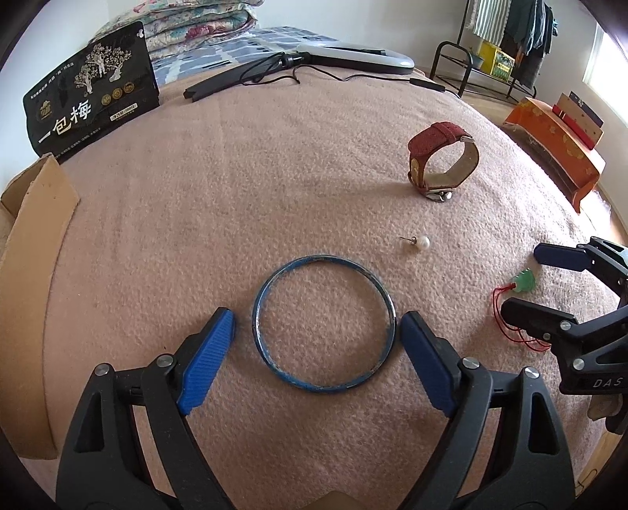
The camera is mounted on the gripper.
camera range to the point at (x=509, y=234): 14.9 centimeters
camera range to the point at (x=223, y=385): 9.2 centimeters
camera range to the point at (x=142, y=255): 12.4 centimeters
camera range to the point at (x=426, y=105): 26.4 centimeters
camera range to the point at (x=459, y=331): 10.9 centimeters
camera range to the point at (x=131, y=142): 20.1 centimeters
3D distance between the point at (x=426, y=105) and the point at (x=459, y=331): 29.5 centimeters
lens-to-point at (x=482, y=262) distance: 13.3 centimeters
